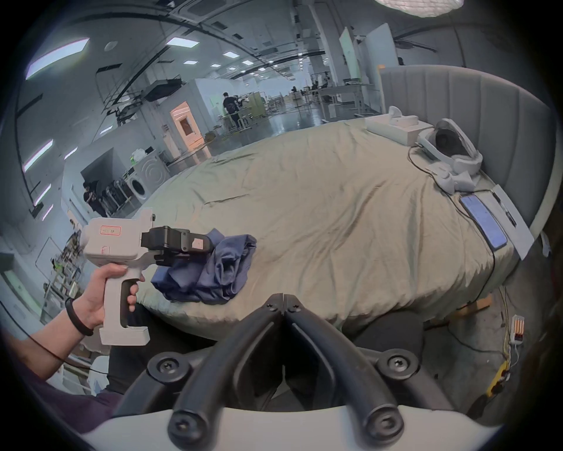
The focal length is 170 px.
Query: What depth does the camera see the spot at pixel (347, 112) at?
Result: 331.9 cm
Query: Which of these is closer to the viewer: the spot at pixel (214, 262) or the spot at pixel (255, 150)?
Result: The spot at pixel (214, 262)
Query: Who's farther from the camera here, the spot at pixel (152, 214) or the spot at pixel (404, 191)?
Result: The spot at pixel (404, 191)
Query: How far off is the spot at pixel (396, 222) from whoever took this picture?
Result: 28.1 cm
Query: The spot at pixel (375, 257) — depth?
Result: 24.9 cm
